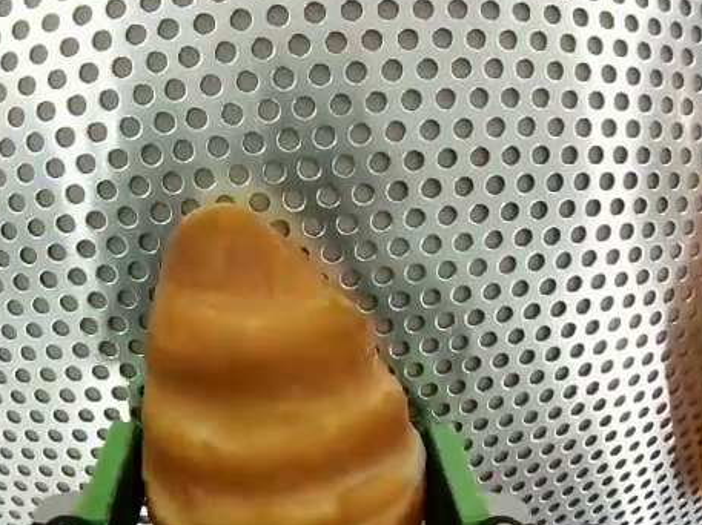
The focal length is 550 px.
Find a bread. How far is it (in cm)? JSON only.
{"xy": [284, 459], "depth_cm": 10.5}
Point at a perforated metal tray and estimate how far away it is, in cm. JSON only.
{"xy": [496, 109], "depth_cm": 11.9}
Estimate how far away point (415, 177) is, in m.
0.125
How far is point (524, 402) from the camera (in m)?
0.149
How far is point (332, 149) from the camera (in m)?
0.123
